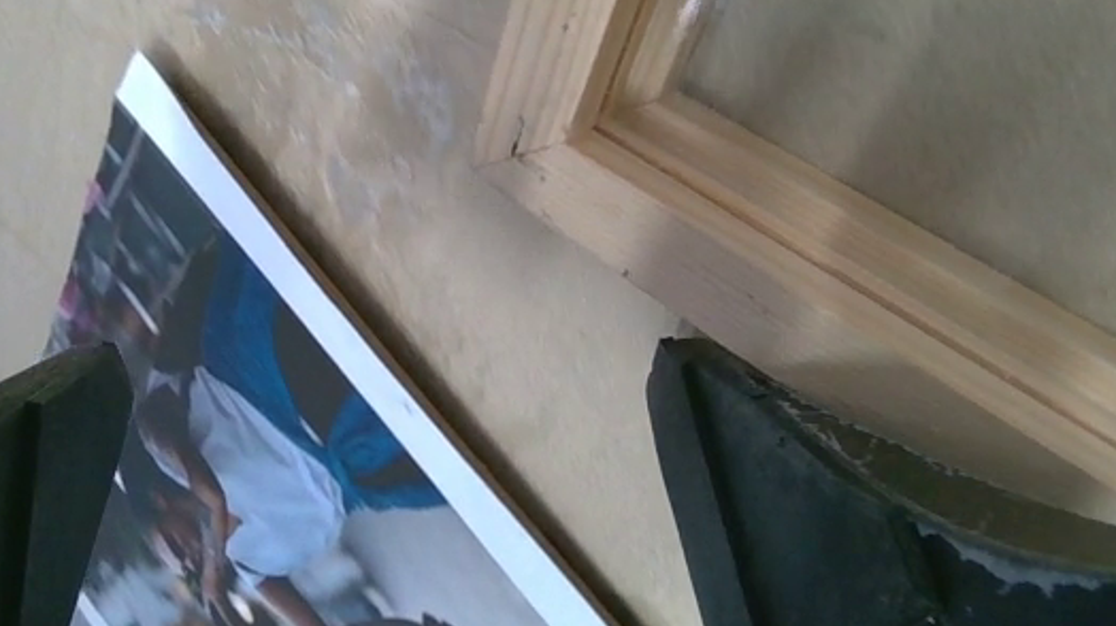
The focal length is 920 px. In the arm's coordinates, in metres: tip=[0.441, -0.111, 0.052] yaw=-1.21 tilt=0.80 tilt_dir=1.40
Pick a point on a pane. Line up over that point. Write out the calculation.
Pane: pixel (1019, 30)
Spot straight below the gripper: (515, 280)
Offset right in the picture ≈ 0.069 m
Offset up in the picture ≈ 0.061 m
Picture right, in the arm's axes = (cos(yaw), sin(yaw)) = (cos(-1.21), sin(-1.21)) = (0.353, -0.936)
Picture up, in the arm's axes = (-sin(yaw), cos(yaw)) = (0.936, 0.353)
Move = offset right · picture right + offset up · picture up = 0.069 · (0.353, -0.936) + 0.061 · (0.936, 0.353) = (0.081, -0.043) m
New position = tip + move = (0.441, -0.111) + (0.081, -0.043) = (0.522, -0.154) m
Length of the move = √(0.081² + (-0.043)²) = 0.092 m
Lined up to begin with (within 0.02 m)? 0.092 ≥ 0.02, so no
